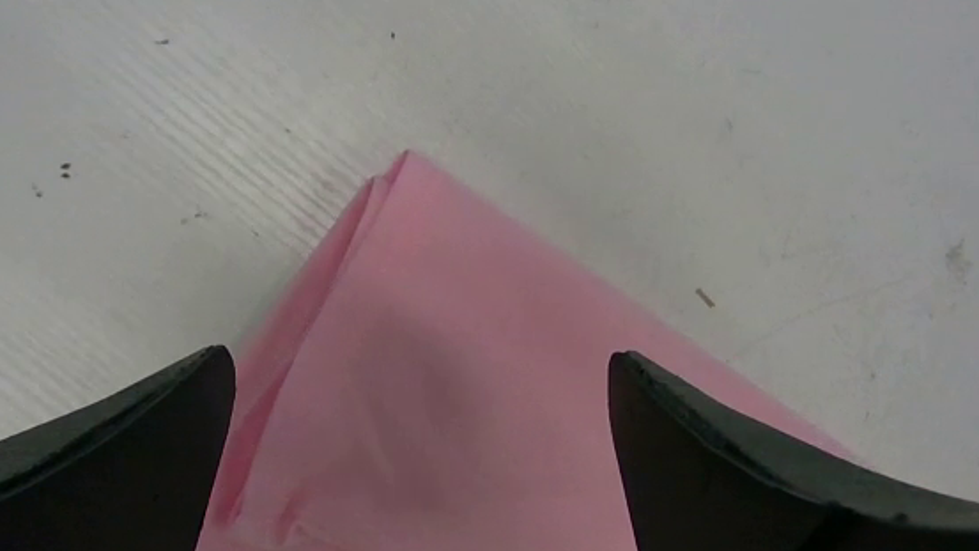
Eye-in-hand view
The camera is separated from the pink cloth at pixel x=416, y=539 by 24.9 cm.
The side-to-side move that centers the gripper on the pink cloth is 0.6 cm left.
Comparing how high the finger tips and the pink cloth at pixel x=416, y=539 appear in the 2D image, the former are higher.
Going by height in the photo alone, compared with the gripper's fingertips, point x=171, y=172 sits higher.
